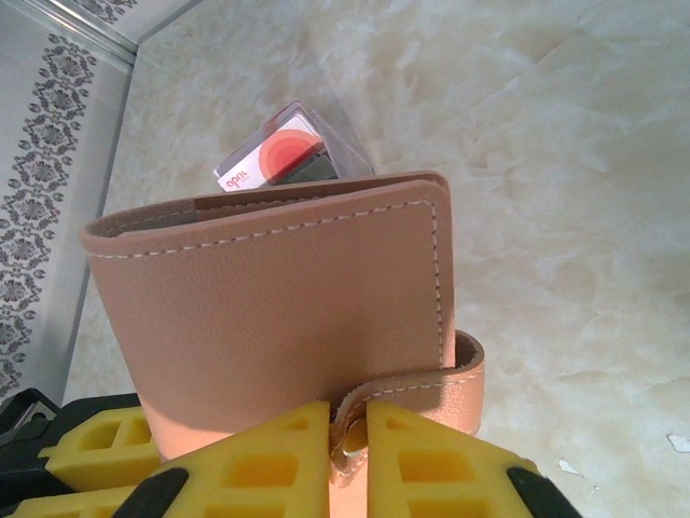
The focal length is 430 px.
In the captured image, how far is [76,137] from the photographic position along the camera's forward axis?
0.662 metres

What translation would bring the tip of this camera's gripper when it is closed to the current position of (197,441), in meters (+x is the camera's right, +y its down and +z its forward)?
(-0.034, 0.005, 0.003)

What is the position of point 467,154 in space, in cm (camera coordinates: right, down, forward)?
(8.4, -7.4, 29.0)

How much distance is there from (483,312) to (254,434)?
8.30 inches

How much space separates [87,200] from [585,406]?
28.42 inches

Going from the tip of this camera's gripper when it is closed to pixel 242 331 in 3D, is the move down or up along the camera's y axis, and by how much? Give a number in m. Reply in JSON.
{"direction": "up", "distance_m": 0.022}

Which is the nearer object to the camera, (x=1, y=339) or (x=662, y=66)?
(x=662, y=66)

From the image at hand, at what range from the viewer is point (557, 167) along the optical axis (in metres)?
0.253

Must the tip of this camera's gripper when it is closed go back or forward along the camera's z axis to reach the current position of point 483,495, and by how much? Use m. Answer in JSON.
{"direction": "back", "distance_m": 0.036}

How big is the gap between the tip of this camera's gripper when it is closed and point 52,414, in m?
0.127

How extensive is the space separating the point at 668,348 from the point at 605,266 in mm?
49

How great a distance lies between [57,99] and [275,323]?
755 mm

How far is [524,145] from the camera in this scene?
26.8cm

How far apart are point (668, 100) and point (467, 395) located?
0.230 m

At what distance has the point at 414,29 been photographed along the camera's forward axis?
342 mm

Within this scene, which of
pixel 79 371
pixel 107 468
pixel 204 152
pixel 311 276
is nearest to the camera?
pixel 311 276

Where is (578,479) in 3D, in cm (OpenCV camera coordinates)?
(11.8, 10.9, 21.2)

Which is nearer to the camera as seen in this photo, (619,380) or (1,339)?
(619,380)

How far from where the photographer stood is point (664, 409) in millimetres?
199

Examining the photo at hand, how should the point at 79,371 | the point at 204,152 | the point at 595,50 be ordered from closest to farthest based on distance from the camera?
the point at 595,50 → the point at 204,152 → the point at 79,371

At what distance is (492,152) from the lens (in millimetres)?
280

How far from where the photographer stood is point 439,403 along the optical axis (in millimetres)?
91

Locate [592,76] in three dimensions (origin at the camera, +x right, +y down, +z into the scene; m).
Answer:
(0.148, -0.112, 0.252)

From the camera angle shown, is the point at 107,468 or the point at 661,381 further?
the point at 661,381

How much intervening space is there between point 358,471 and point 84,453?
0.078 metres

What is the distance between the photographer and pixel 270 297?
0.079 m

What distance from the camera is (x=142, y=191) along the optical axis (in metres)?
0.564
